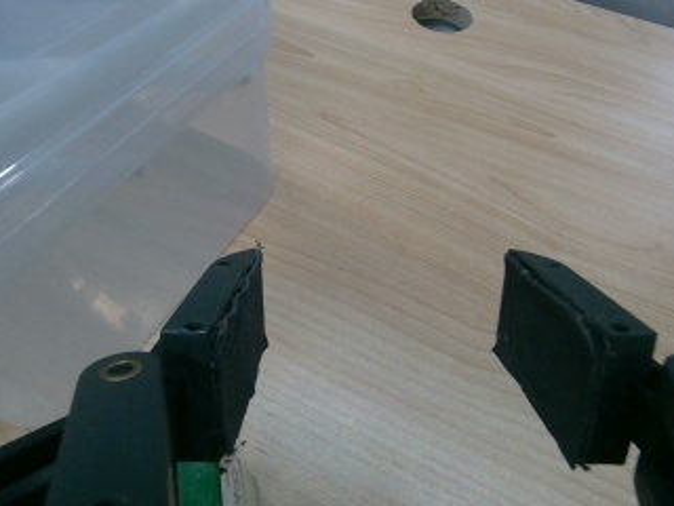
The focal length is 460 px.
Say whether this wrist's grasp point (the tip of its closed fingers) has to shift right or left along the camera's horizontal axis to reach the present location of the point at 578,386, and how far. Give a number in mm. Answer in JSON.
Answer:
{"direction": "right", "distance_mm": 29}

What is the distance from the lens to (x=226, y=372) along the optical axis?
0.248ft

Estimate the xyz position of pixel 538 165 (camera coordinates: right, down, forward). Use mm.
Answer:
(124, -54, 280)

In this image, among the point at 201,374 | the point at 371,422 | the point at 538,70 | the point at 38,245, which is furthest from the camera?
the point at 538,70

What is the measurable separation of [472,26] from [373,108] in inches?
5.31

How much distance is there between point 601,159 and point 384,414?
215mm

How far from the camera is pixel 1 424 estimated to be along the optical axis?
18.5cm

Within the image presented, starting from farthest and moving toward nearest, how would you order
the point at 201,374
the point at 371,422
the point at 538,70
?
1. the point at 538,70
2. the point at 371,422
3. the point at 201,374

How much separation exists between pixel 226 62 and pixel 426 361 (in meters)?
0.15

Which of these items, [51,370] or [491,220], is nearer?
[51,370]

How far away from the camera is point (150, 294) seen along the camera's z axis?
19.8 centimetres

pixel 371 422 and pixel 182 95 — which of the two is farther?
pixel 371 422

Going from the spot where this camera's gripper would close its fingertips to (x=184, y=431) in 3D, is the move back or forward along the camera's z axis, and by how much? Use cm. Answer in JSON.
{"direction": "back", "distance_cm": 3.9}

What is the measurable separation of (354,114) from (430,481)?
0.713ft

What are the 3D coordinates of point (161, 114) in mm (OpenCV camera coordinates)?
(-55, -44, 145)

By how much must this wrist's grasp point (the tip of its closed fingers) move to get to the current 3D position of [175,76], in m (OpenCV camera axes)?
(-0.061, -0.062, 0.032)

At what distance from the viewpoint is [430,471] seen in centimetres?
18.2

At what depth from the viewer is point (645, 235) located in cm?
25.3

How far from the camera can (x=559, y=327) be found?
0.260ft

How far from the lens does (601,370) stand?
0.224 feet

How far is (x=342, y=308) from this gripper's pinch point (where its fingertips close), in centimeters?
11.0

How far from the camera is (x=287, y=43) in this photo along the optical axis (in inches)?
13.40

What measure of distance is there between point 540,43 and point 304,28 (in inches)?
7.27

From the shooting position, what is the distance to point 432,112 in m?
0.30

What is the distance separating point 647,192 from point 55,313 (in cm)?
31.0

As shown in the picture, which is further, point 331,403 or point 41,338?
point 331,403

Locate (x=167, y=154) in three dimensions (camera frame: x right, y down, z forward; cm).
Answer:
(-6.2, -3.6, 16.8)
